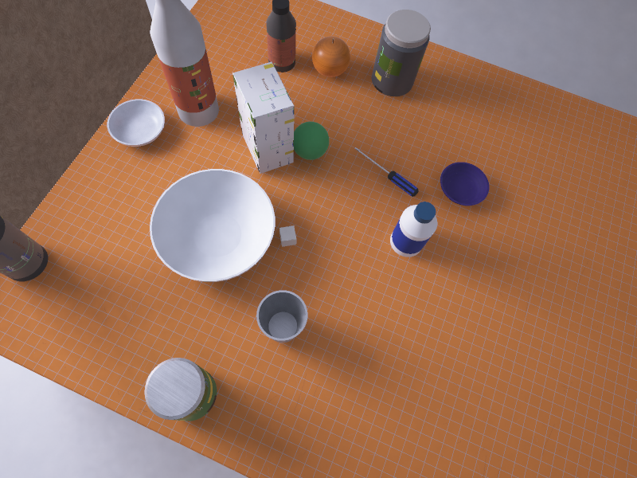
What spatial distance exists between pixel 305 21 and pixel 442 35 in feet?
4.399

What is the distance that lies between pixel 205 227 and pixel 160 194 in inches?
4.06

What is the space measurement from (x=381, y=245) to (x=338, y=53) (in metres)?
0.373

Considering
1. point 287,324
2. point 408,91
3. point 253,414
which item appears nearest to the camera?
point 253,414

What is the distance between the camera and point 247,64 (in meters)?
0.908

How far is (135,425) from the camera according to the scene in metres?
1.376

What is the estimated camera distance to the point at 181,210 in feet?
2.486

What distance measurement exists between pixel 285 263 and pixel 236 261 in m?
0.079

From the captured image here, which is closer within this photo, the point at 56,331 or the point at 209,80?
the point at 56,331

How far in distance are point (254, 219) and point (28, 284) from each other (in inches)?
14.43

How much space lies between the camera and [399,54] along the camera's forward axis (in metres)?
0.794

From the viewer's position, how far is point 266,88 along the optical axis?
690 millimetres

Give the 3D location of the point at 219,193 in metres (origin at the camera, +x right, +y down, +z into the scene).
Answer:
(-0.169, -0.078, 0.775)

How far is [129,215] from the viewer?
76.8cm

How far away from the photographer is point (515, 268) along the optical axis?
77.3 centimetres

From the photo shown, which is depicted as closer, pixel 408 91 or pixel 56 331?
pixel 56 331

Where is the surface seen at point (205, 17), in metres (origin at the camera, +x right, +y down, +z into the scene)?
(-0.237, -0.464, 0.950)

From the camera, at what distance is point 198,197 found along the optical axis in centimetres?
76.9

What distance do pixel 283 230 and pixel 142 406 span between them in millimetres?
336

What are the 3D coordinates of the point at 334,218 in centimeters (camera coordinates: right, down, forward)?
(2.7, -3.5, 78.8)

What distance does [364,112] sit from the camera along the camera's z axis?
87.9cm

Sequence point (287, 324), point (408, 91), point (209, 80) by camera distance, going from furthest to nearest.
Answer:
point (408, 91)
point (209, 80)
point (287, 324)
